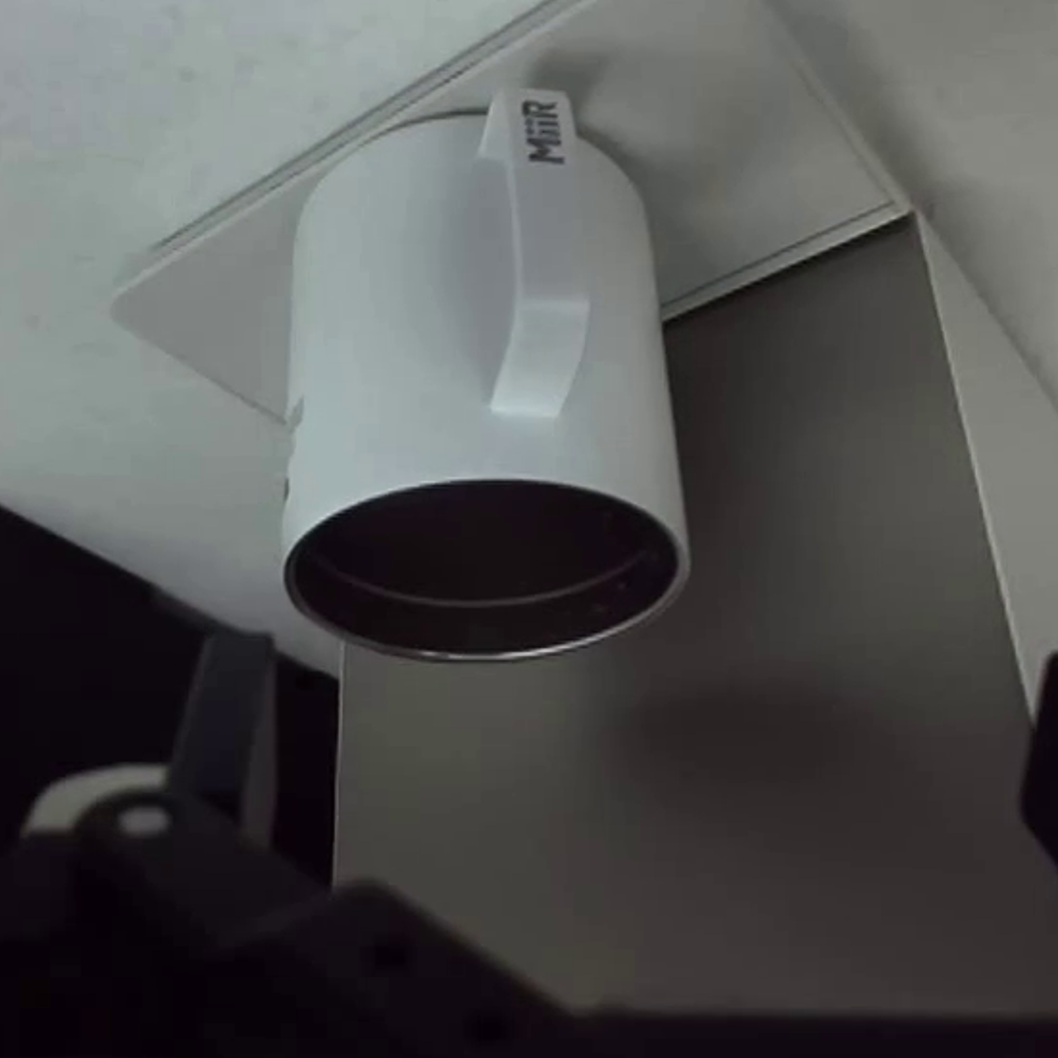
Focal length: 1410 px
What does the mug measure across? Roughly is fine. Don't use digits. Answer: eight centimetres
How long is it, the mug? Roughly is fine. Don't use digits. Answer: twelve centimetres
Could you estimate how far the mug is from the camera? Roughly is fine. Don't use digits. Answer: twenty-eight centimetres
